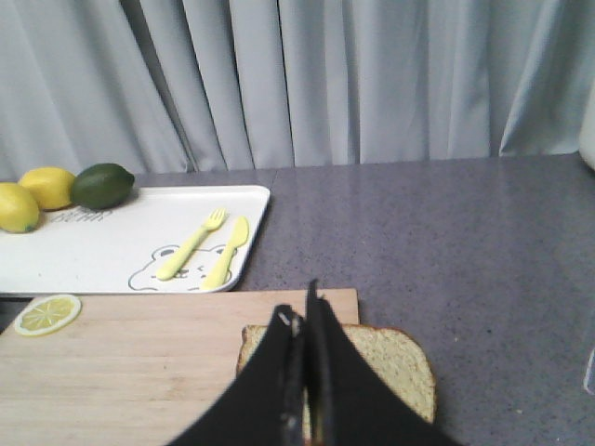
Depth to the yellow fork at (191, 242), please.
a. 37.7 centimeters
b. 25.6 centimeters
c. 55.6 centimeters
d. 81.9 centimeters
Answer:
c. 55.6 centimeters
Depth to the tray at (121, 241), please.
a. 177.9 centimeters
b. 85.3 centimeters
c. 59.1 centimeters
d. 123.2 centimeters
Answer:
c. 59.1 centimeters
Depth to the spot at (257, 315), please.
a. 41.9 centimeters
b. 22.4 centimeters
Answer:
a. 41.9 centimeters
